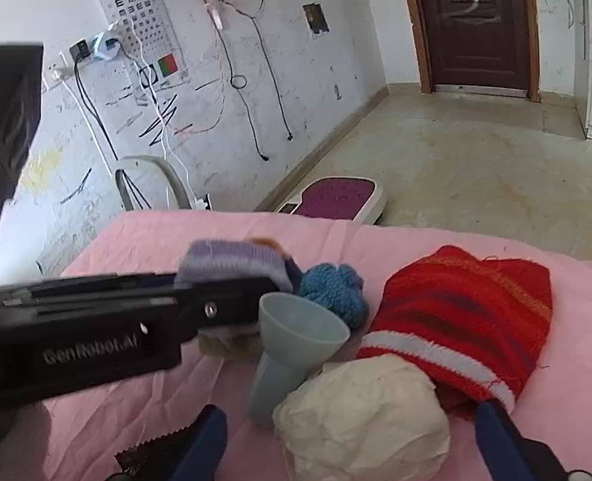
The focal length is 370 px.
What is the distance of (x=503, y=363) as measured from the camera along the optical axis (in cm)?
10.9

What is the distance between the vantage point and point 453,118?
83.15 inches

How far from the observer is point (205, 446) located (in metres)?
0.083

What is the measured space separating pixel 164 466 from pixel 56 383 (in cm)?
3.2

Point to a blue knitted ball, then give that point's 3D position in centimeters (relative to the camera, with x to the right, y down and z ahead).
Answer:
(338, 290), at (1.7, 2.0, 14.9)

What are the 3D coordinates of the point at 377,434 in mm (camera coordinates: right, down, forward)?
(21, 52, 88)

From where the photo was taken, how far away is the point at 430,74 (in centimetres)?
247.5

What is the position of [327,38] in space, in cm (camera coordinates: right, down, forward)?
(13.8, -120.5, 195.5)

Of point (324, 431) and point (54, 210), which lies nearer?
point (324, 431)

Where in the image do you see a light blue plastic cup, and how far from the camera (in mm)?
(293, 353), 123 mm

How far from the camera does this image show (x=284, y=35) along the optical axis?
5.385 ft

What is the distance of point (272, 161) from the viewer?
5.636 ft

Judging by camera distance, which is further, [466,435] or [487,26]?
[487,26]

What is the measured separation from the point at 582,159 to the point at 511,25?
1.179 m

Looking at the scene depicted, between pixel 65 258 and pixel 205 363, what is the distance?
1013 mm

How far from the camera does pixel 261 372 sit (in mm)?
132

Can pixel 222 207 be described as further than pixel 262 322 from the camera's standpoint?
Yes

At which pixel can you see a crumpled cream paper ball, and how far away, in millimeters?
[365,437], 89 millimeters

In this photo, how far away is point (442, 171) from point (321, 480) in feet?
5.729

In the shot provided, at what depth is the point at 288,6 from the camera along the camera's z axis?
1621mm
